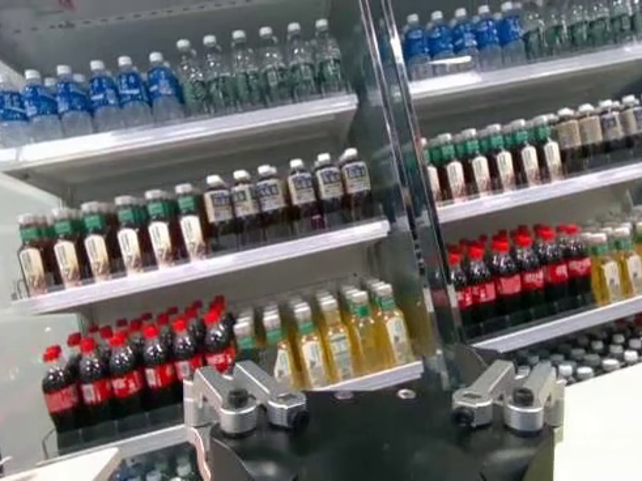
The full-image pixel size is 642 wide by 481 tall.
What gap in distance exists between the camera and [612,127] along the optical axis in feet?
3.92

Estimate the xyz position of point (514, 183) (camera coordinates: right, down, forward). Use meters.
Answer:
(0.537, -0.157, 1.171)

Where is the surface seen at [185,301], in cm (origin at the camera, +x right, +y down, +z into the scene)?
(-40.7, 18.3, 131.3)

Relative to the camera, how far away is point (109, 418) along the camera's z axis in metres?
0.98

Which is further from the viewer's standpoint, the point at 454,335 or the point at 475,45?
the point at 475,45

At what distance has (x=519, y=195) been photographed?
109.9cm

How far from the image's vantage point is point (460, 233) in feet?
4.50

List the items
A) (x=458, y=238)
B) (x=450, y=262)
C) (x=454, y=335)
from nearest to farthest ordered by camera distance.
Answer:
1. (x=454, y=335)
2. (x=450, y=262)
3. (x=458, y=238)

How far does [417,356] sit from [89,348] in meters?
0.78

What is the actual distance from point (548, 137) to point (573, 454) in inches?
38.82

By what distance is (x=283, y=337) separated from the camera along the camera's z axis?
1.05m

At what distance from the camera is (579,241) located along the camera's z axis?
3.771 ft

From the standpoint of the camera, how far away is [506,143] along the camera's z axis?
1.18 meters

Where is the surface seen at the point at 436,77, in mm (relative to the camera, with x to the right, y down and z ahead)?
(304, -428, 1128)

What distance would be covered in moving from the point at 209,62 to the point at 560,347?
129.7 centimetres

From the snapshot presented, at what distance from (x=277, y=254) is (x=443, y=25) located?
78.7 centimetres

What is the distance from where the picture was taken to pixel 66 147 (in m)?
1.06

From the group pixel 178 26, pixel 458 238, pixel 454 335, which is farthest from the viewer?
pixel 458 238

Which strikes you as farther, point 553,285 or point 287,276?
point 287,276

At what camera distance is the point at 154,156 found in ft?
3.95

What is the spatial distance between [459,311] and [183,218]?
72.4 centimetres

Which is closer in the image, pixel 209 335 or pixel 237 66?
pixel 209 335

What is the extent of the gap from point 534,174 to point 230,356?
3.058 feet
